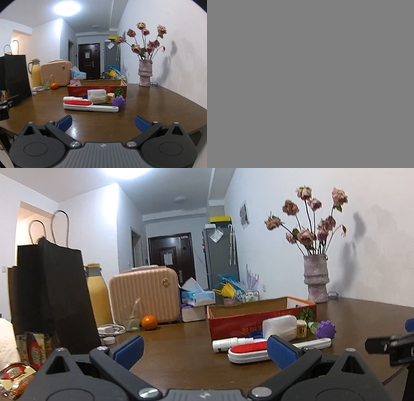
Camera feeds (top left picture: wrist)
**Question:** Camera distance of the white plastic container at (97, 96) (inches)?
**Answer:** 17.0 inches or so.

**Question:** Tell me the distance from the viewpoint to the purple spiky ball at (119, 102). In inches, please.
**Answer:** Somewhere near 14.7 inches.

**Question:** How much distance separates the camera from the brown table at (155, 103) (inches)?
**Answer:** I'd say 17.0 inches.

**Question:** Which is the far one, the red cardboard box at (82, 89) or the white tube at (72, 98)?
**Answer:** That would be the red cardboard box.

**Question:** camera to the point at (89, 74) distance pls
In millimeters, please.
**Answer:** The point at (89, 74) sits about 4971 millimeters away.

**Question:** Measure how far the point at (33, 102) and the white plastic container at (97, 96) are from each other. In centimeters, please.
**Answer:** Best guess: 38.9 centimeters.

